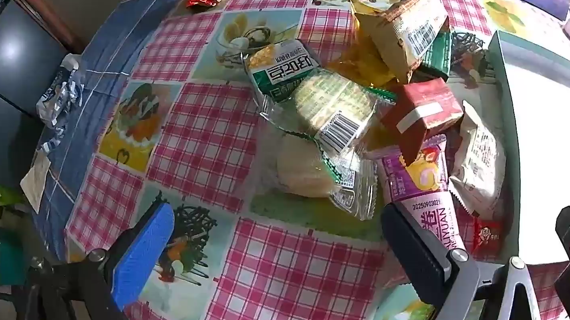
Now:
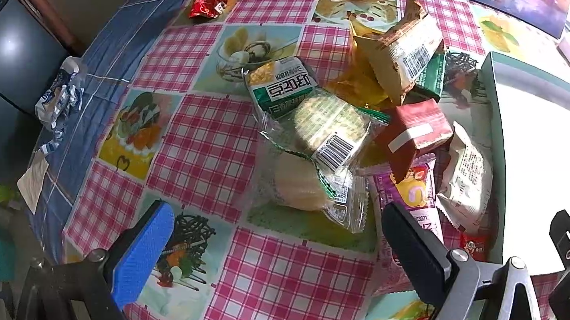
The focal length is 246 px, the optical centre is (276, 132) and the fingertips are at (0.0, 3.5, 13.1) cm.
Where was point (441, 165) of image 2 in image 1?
[452, 148]
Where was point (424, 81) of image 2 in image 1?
[431, 60]
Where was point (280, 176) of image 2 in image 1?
[283, 162]
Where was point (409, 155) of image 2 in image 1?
[419, 136]
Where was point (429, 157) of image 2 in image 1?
[440, 138]
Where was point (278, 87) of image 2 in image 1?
[279, 69]
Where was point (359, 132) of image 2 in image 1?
[365, 111]
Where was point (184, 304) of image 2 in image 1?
[186, 300]
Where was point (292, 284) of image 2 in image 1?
[298, 276]
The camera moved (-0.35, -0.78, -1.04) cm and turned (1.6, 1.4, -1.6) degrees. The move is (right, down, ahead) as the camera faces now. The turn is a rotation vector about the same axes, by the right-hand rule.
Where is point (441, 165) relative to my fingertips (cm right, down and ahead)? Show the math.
Match in image 1: (452, 148)
Lens distortion: too large to triangulate
Depth ≈ 17.7 cm
Right of the camera ≈ 14.3 cm
Down from the camera ≈ 2.9 cm
Offset = (right, down, depth) − fingertips = (14.3, 2.9, 17.7) − (0.0, 3.5, 13.1) = (14.3, -0.6, 4.6) cm
Would the fingertips close on that exact spot? no
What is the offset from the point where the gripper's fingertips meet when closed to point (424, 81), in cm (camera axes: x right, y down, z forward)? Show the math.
Match in image 1: (431, 60)
Lens distortion: too large to triangulate
Depth ≈ 19.6 cm
Right of the camera ≈ 13.9 cm
Down from the camera ≈ -4.8 cm
Offset = (right, down, depth) − fingertips = (13.9, -4.8, 19.6) − (0.0, 3.5, 13.1) = (13.9, -8.3, 6.5) cm
Would the fingertips close on that exact spot? no
